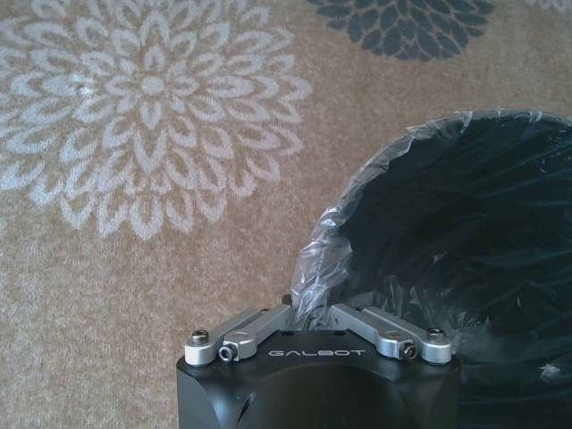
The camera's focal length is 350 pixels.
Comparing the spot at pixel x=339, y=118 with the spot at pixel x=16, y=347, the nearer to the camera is the spot at pixel x=16, y=347.
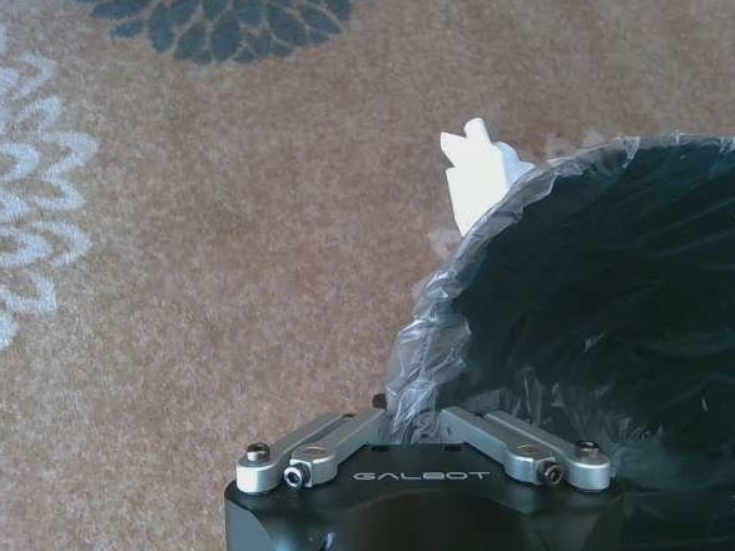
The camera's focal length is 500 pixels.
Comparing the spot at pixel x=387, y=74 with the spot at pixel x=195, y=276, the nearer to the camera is the spot at pixel x=195, y=276.
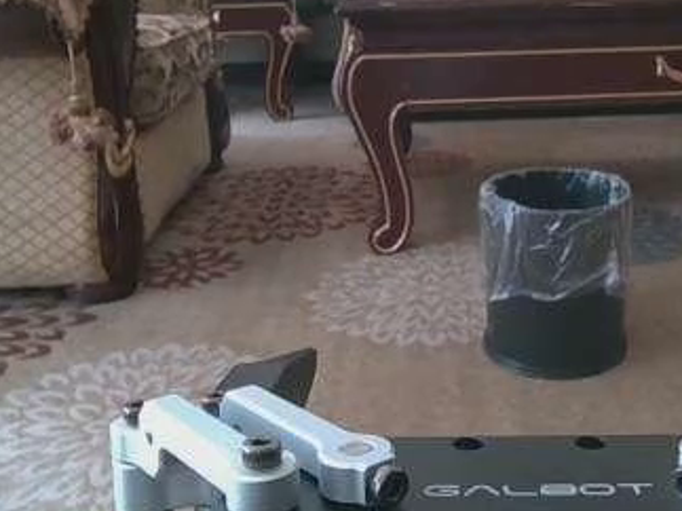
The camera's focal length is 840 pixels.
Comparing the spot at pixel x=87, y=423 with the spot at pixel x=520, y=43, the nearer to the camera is the spot at pixel x=87, y=423.
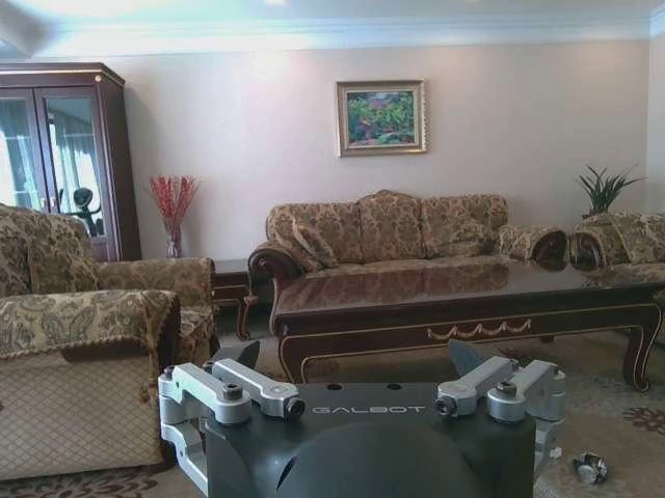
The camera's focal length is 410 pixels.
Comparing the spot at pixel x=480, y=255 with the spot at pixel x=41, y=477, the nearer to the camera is the spot at pixel x=41, y=477.
